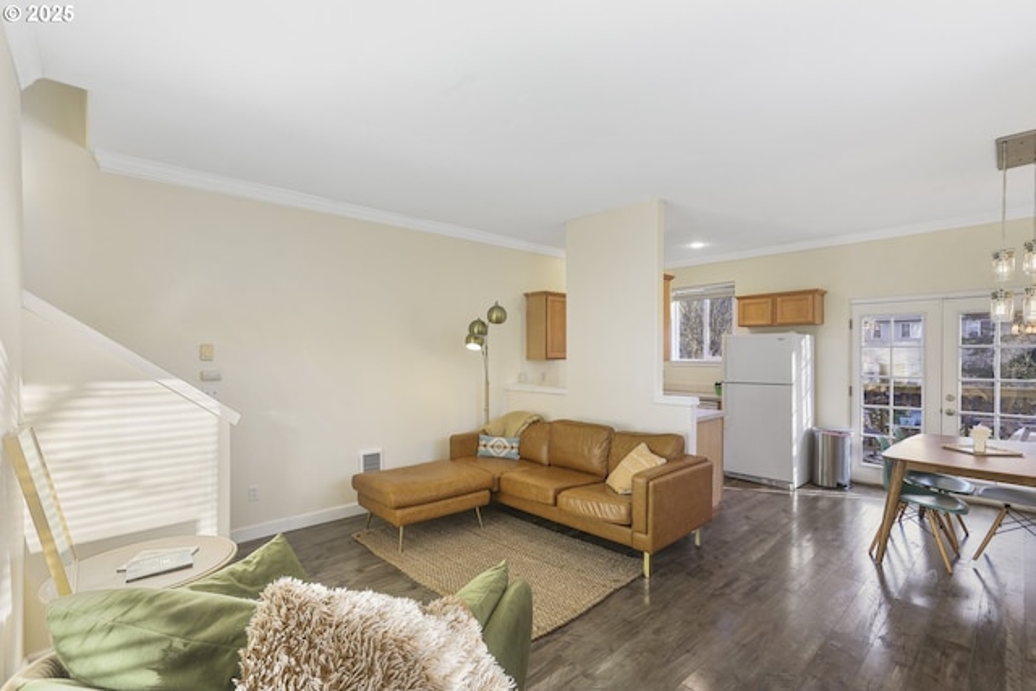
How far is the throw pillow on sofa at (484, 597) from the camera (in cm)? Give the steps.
Edges: (462, 605), (507, 563)
True size ≈ 17.1 cm
Size in the image = √((507 − 462)² + (605 − 563)²) = 62 px
Focal length ≈ 480 px
Depth = focal length × true size / size in the image = 480 × 17.1 / 62 = 132.4 cm
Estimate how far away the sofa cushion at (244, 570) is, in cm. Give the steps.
Edges: (190, 590), (285, 537)
True size ≈ 33.2 cm
Size in the image = √((285 − 190)² + (590 − 537)²) = 109 px
Depth = focal length × true size / size in the image = 480 × 33.2 / 109 = 146.2 cm
